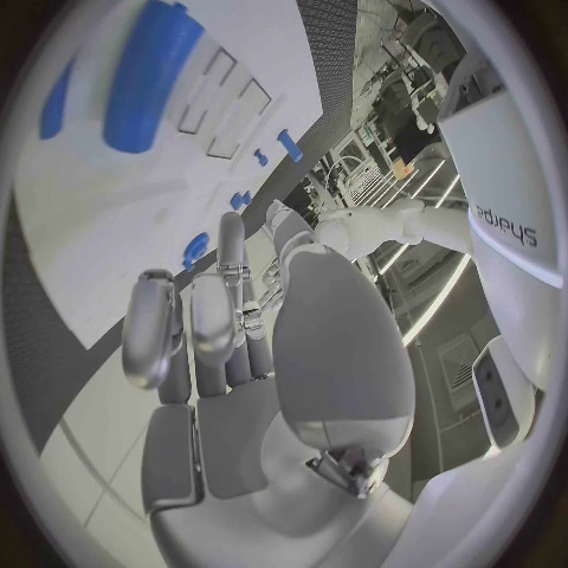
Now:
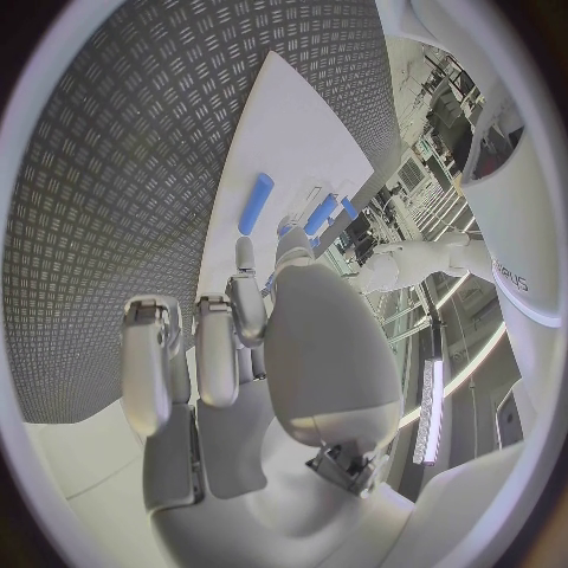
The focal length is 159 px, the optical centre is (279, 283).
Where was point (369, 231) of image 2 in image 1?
[311, 206]
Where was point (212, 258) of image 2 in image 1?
[51, 193]
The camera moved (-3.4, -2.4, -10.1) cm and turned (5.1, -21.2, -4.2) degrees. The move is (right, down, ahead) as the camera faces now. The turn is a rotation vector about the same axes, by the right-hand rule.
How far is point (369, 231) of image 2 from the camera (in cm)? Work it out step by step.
Match in image 1: (311, 206)
Lens distortion: too large to triangulate
Depth ~ 154.2 cm
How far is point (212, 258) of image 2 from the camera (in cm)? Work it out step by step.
Match in image 1: (51, 193)
Lens distortion: too large to triangulate
Depth ~ 17.7 cm
